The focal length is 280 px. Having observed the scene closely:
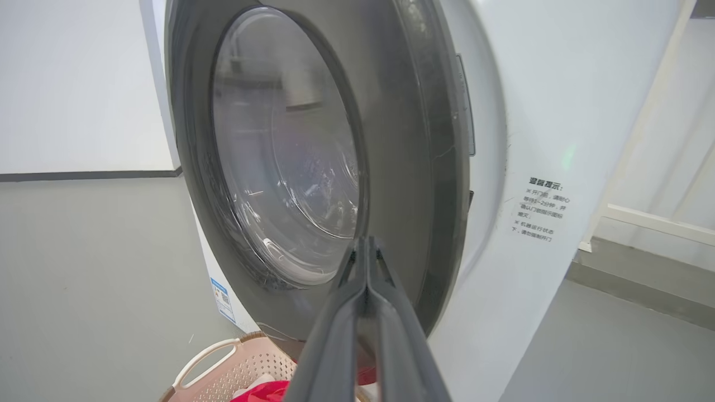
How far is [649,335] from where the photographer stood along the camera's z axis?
2.234 ft

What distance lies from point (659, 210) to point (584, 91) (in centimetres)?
104.7

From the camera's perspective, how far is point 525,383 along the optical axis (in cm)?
56.7

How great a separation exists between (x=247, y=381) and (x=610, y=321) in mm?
928

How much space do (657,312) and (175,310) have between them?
1386 millimetres

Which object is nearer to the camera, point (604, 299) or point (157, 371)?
point (157, 371)

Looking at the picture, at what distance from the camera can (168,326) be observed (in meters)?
0.69

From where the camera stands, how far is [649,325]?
0.71m

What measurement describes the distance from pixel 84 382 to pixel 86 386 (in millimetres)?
16

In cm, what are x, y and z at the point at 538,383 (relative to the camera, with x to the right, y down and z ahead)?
(39.1, 34.5, 56.6)

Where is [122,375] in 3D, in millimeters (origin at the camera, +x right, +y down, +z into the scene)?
(-496, 329, 567)

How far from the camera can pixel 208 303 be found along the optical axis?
765 millimetres

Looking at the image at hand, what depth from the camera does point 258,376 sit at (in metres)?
0.47

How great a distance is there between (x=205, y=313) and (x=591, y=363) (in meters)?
0.97

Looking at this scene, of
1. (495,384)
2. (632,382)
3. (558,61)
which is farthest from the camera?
(632,382)

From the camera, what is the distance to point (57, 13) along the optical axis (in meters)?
1.04

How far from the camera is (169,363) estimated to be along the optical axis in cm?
60.1

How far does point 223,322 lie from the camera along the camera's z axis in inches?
28.06

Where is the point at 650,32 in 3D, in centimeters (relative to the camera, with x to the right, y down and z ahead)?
(16.6, -10.6, 14.0)

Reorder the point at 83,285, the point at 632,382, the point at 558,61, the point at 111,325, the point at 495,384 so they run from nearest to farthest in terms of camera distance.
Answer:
the point at 558,61
the point at 495,384
the point at 632,382
the point at 111,325
the point at 83,285

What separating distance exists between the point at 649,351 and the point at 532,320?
74.1 centimetres

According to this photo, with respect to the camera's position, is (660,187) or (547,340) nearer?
(547,340)
